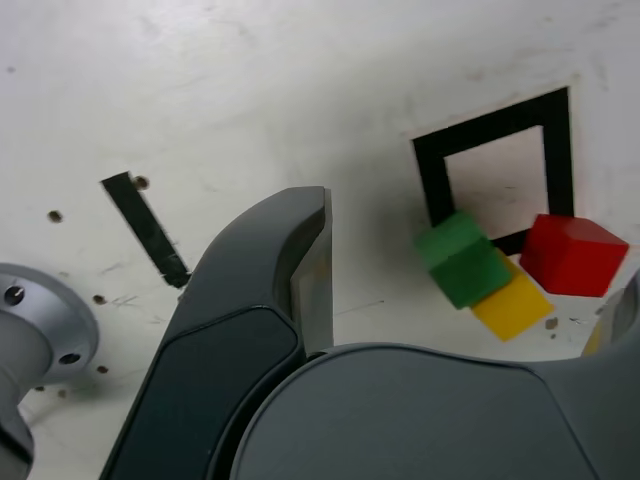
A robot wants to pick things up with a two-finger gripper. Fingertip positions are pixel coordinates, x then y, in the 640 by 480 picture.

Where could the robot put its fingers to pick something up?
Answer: [[435, 300], [513, 237]]

